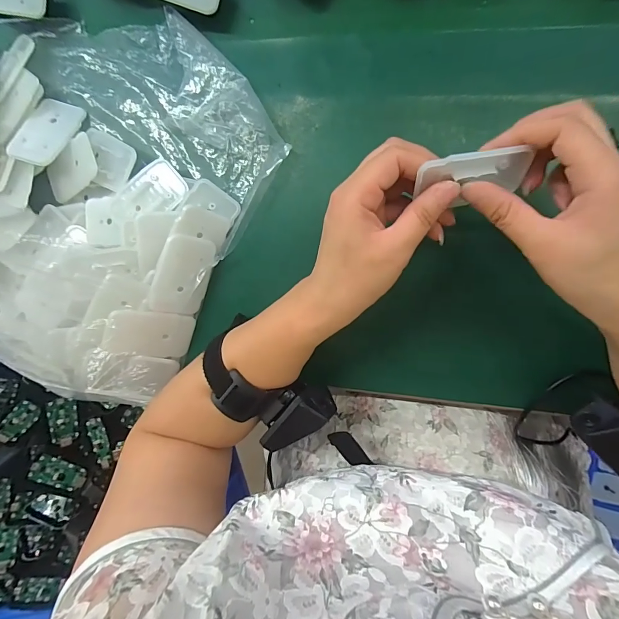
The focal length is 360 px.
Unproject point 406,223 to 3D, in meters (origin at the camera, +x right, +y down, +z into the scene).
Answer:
(0.058, -0.052, 0.209)

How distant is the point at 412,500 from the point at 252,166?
0.277 m

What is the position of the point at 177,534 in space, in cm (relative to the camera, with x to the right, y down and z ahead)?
(-7.7, 13.1, 23.1)

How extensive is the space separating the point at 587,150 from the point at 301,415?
239 millimetres

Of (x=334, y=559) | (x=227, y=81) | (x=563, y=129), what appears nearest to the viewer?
(x=563, y=129)

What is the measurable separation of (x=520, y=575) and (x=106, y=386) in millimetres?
333

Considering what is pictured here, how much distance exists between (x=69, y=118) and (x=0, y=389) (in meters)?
0.391

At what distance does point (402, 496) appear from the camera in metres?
0.234

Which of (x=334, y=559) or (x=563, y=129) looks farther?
(x=334, y=559)

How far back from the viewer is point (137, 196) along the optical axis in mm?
313

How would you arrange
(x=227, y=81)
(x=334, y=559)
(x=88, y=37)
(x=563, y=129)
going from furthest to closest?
(x=88, y=37) > (x=227, y=81) > (x=334, y=559) > (x=563, y=129)

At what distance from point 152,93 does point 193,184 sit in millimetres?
93

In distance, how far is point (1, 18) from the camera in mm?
305

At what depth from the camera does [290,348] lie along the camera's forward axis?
0.246 m

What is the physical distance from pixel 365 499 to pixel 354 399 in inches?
5.64

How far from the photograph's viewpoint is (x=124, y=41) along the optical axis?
311 millimetres

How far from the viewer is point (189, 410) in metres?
0.281

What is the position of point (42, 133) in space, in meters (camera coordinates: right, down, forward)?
(-0.234, -0.156, 0.314)

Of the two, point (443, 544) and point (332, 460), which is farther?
point (332, 460)

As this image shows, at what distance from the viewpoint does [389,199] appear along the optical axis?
245mm

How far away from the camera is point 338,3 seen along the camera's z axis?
285 millimetres

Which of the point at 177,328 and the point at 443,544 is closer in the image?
the point at 443,544

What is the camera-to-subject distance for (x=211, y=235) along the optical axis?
0.312m
